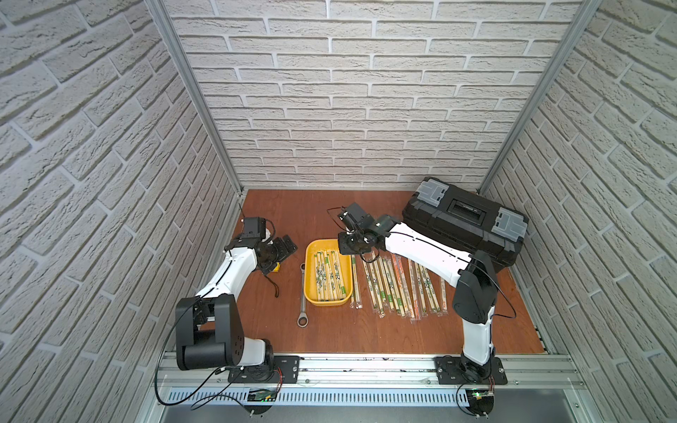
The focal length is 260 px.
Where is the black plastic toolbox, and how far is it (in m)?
(469, 220), 0.898 m
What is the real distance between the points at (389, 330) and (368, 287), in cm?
15.9
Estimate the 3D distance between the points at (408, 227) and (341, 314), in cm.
43.8
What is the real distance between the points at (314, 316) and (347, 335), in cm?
12.6
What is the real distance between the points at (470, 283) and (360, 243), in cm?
29.5
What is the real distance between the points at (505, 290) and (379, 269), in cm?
45.6
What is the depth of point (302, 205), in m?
1.171
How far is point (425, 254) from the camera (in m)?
0.539
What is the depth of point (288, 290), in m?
0.918
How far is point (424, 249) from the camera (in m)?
0.546
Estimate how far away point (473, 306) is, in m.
0.490
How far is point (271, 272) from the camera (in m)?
0.825
